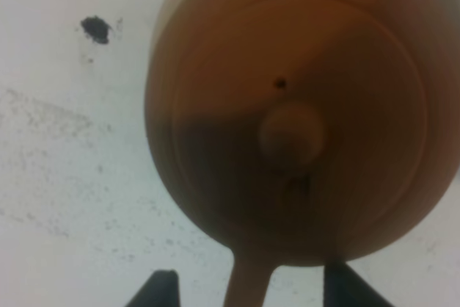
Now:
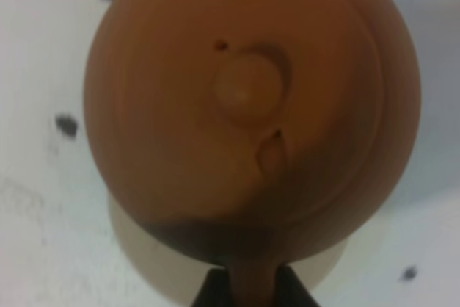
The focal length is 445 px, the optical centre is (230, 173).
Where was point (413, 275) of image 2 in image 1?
out of view
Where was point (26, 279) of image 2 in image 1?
[93, 213]
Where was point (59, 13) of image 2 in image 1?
out of view
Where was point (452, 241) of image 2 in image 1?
out of view
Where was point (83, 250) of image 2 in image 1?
[144, 175]
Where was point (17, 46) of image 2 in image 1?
out of view
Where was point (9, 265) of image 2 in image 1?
[72, 200]
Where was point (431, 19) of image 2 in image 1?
out of view
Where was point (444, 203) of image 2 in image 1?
out of view
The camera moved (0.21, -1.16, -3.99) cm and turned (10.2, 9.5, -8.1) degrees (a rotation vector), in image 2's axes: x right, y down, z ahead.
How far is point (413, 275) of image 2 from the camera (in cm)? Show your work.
Match in image 1: out of view, so can't triangulate
Depth: about 21.7 cm
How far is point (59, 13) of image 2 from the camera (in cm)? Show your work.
Match in image 1: out of view, so can't triangulate
Depth: about 20.9 cm
